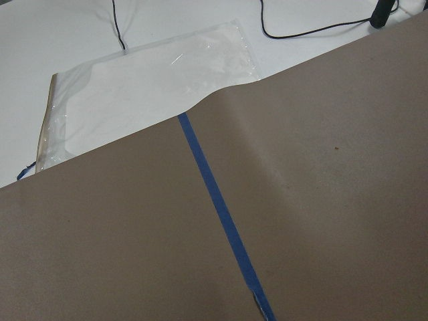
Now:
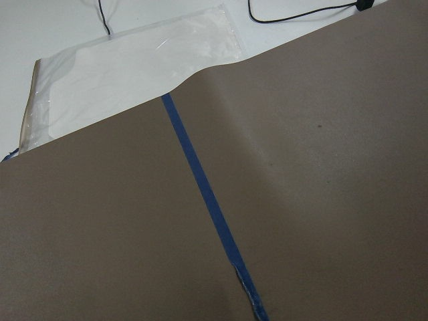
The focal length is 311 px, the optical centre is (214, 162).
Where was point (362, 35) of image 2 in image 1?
[378, 56]
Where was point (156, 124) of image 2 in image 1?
[173, 143]
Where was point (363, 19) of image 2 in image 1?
[378, 40]
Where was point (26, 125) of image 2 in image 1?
[43, 139]
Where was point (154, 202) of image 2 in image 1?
[171, 223]
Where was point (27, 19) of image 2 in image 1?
[44, 34]
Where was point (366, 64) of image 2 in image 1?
[382, 85]
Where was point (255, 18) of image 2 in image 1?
[268, 33]
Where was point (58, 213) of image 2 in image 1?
[77, 232]
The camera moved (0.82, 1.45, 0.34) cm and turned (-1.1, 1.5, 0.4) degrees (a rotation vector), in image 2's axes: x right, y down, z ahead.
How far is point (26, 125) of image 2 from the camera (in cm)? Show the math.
Match in image 1: (43, 139)
Lens distortion: small
Without the rotation = (43, 139) rotated by (1.1, -1.5, -0.4) degrees = (32, 134)
Parallax in y = 134 − 125 = 9 px, too small to triangulate
Depth by eye ≈ 50.1 cm
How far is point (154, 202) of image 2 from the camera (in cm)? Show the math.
Match in image 1: (171, 223)
Lens distortion: small
Without the rotation = (171, 223) rotated by (1.1, -1.5, -0.4) degrees = (163, 217)
Parallax in y = 217 − 202 = 15 px
Pixels from centre = 217 − 162 = 55 px
Depth = (focal length × move down − pixels from centre × move ahead) / parallax = (311 × 1.45 − 55 × 0.34) / 15 = (450.95 − 18.7) / 15 = 432.25 / 15 = 28.8 cm
